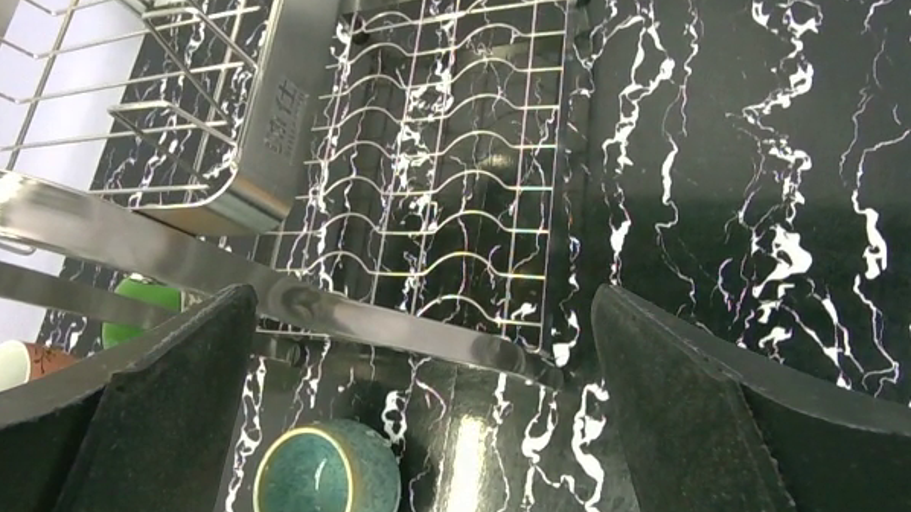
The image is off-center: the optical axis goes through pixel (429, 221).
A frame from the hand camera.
**To reach the teal-green cup, what x, y, z offset in centimetres should be added to the fingertip position? Axes are the camera's: x right, y down, z forward.**
[-8.8, 21.3, 36.9]

